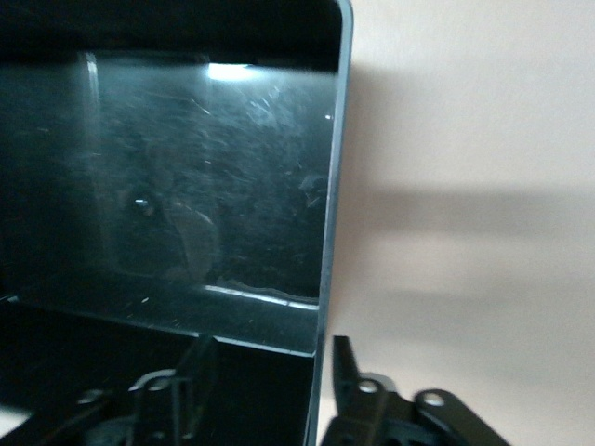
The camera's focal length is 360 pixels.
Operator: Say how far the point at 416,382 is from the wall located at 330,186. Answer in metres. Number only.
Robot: 0.210
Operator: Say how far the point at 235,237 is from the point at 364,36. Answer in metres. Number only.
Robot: 0.164
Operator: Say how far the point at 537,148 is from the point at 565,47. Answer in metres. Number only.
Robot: 0.056
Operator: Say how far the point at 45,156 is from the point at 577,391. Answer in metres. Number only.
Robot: 0.441
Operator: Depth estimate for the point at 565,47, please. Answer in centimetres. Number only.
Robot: 20.2
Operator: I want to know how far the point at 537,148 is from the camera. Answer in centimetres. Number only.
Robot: 21.7
